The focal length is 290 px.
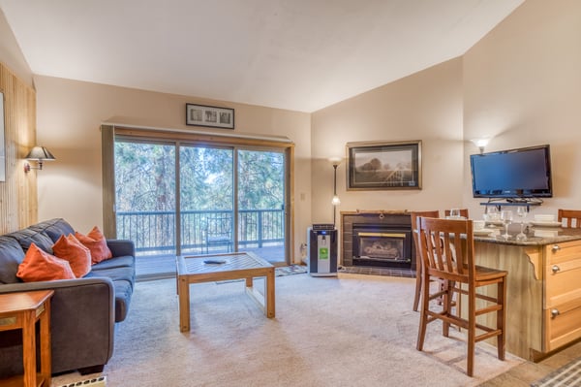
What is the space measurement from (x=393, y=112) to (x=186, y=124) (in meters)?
3.14

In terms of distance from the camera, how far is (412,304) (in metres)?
3.19

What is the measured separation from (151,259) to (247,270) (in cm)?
233

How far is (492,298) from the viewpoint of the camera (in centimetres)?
219

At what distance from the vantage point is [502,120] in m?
3.69

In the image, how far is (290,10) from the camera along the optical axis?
9.34 ft

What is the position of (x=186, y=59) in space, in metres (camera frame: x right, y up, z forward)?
(-1.22, 1.56, 3.42)

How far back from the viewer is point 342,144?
4.92 meters

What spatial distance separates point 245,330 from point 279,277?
164 cm

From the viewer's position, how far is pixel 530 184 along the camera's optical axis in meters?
3.29

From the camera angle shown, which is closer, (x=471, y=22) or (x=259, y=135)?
(x=471, y=22)

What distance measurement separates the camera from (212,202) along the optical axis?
4.53 m

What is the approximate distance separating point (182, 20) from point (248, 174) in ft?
7.68

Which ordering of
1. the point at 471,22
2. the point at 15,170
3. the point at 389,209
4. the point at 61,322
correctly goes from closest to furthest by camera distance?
the point at 61,322 < the point at 15,170 < the point at 471,22 < the point at 389,209

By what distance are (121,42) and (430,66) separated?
4.01 meters

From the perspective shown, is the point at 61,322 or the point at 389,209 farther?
the point at 389,209

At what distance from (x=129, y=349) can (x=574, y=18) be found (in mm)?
5198

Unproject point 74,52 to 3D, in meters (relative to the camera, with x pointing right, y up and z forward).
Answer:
(-2.32, 1.50, 3.13)

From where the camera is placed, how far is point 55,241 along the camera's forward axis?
279cm

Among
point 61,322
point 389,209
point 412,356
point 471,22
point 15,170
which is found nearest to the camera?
point 61,322

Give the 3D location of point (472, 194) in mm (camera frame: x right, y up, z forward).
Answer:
(2488, -13, 4008)

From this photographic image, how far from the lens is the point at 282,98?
14.9 ft

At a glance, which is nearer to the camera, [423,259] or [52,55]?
[423,259]
